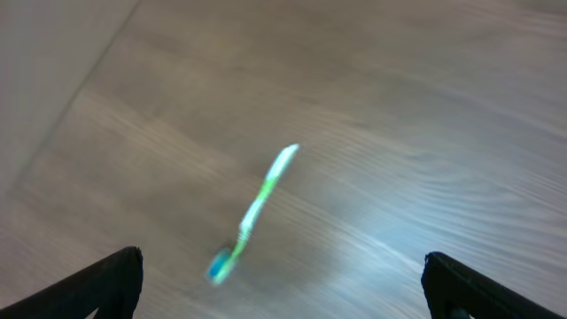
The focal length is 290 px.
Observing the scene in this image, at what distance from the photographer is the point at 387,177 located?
1.166 feet

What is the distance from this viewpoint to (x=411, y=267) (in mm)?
330

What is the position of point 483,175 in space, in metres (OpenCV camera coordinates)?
(0.240, 0.018, 0.345)

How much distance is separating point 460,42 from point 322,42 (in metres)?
0.184

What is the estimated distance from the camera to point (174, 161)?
38.9cm

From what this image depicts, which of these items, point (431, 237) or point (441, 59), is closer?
point (431, 237)

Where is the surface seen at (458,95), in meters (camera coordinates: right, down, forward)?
(0.225, -0.084, 0.370)

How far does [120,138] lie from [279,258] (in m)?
0.277

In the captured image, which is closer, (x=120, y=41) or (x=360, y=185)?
(x=360, y=185)

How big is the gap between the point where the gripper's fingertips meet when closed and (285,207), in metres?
0.266

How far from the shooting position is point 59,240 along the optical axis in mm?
381

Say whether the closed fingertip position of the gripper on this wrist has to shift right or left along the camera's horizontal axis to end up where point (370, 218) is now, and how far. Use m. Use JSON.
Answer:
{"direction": "right", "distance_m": 0.105}

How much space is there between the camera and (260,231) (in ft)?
1.168

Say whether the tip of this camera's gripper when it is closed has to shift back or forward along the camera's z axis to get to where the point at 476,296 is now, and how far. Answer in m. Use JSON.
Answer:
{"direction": "back", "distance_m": 0.025}

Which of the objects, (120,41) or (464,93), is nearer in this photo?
(464,93)

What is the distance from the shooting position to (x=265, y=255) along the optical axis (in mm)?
349

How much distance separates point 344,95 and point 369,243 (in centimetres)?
19.2

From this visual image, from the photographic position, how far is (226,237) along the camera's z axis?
1.177ft

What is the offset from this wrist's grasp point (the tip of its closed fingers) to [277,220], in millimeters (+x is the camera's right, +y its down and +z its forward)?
(-7, 40, 262)

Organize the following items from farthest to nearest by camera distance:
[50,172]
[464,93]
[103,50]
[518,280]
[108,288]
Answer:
[103,50]
[50,172]
[464,93]
[518,280]
[108,288]

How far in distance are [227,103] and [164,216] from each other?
0.173 metres

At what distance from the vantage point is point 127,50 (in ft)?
1.436

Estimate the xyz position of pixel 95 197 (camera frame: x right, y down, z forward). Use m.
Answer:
(-0.258, 0.050, 0.389)

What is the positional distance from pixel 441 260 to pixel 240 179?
306 mm

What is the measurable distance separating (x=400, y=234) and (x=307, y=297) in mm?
132

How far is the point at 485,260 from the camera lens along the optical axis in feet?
1.062

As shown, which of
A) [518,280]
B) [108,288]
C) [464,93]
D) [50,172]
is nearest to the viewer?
[108,288]
